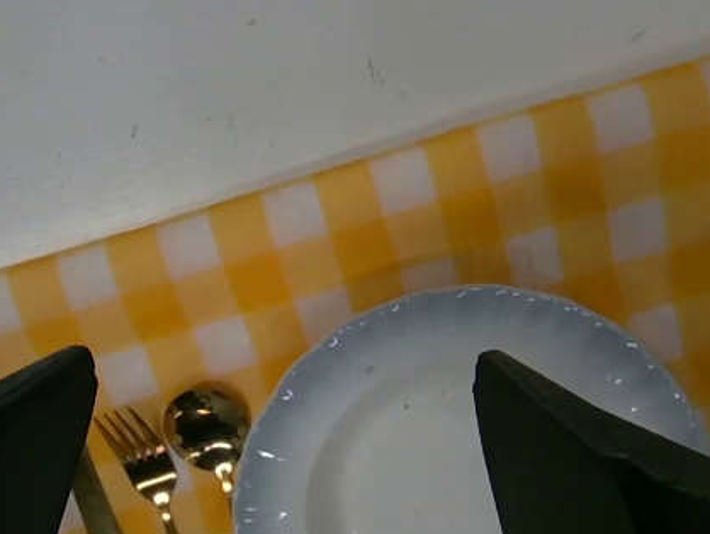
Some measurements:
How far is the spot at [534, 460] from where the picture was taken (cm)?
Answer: 11.0 cm from the camera.
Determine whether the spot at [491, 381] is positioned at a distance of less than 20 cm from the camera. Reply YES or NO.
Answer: YES
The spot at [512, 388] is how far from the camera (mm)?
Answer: Maybe 122 mm.
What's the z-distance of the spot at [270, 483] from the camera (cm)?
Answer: Around 29.0 cm.
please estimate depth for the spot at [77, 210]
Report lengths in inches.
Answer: The camera is 12.3 in from the spot at [77, 210].
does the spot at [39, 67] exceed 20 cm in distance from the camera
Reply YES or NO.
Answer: YES
